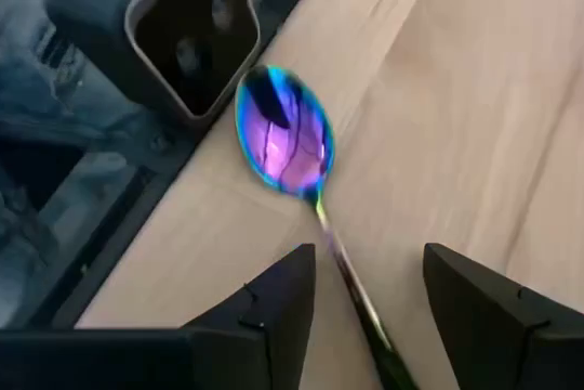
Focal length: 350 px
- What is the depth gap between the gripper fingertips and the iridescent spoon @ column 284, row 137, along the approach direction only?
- About 30 mm
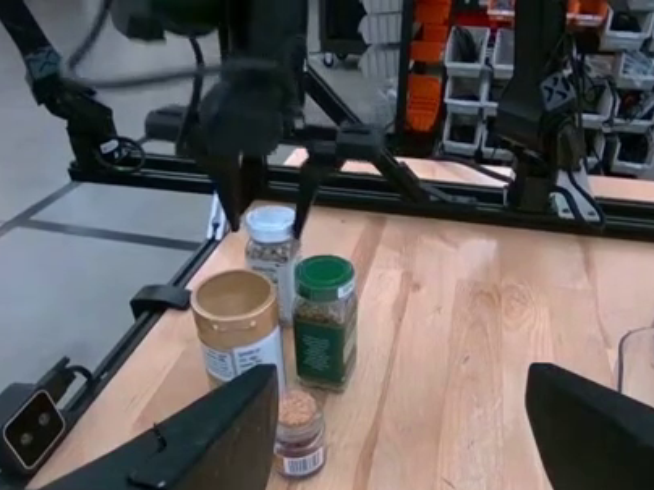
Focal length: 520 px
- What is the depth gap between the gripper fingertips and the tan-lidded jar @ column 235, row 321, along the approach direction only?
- About 218 mm
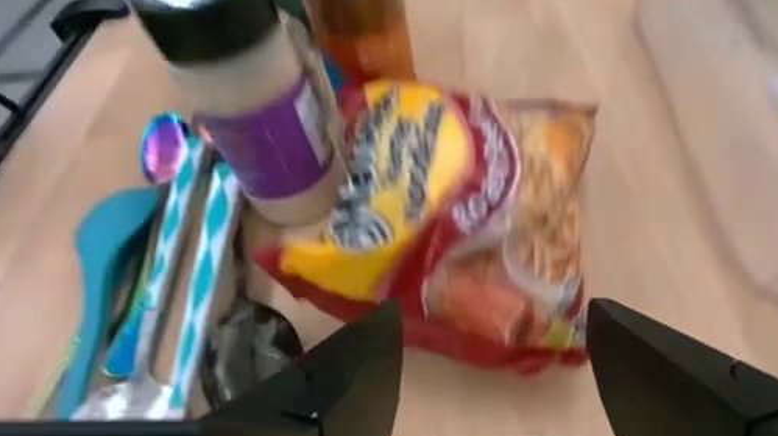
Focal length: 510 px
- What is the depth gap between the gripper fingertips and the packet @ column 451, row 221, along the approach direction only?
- About 59 mm
